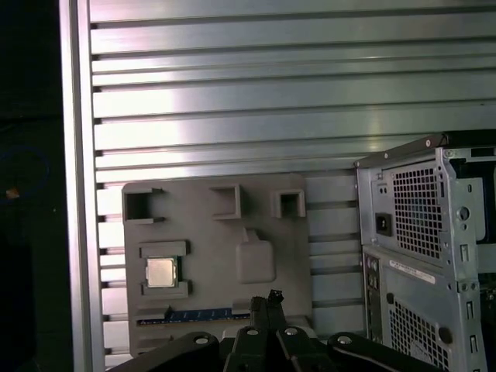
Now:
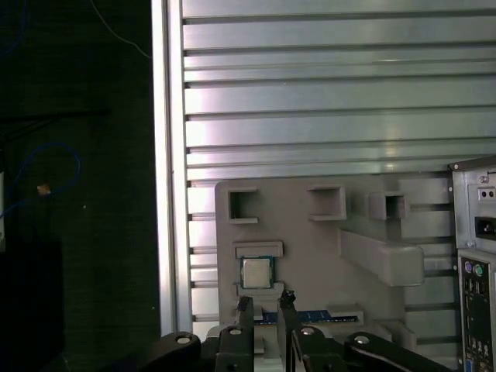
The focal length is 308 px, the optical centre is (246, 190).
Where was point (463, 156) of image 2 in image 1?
[370, 154]
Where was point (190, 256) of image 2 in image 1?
[100, 256]
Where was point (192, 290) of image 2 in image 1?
[103, 290]
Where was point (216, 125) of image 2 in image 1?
[126, 128]
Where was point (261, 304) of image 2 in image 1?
[169, 303]
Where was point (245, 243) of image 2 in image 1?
[150, 243]
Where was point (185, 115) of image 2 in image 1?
[94, 119]
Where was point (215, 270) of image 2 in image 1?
[124, 270]
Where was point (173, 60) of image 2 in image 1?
[82, 64]
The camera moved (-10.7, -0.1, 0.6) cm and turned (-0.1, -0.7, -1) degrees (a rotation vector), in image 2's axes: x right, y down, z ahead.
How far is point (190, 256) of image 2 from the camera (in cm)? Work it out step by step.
In image 1: (100, 256)
Lens distortion: small
Without the rotation = (100, 256) rotated by (0.1, 0.7, 1) degrees = (104, 253)
Parallax in x = 104 - 190 = -86 px
Pixels from centre = 104 - 246 = -142 px
Depth = (focal length × move right - pixels from centre × move ahead) / parallax = (308 × (-10.7) - (-142) × 0.6) / (-86) = (-3295.6 - (-85.2)) / (-86) = -3210.4 / (-86) = 37.3 cm
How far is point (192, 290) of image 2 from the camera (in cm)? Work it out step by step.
In image 1: (103, 290)
Lens distortion: small
Without the rotation = (103, 290) rotated by (0.1, 0.7, 1) degrees = (106, 286)
Parallax in x = 106 - 192 = -86 px
Pixels from centre = 106 - 246 = -140 px
Depth = (focal length × move right - pixels from centre × move ahead) / parallax = (308 × (-10.7) - (-140) × 0.6) / (-86) = (-3295.6 - (-84)) / (-86) = -3211.6 / (-86) = 37.3 cm
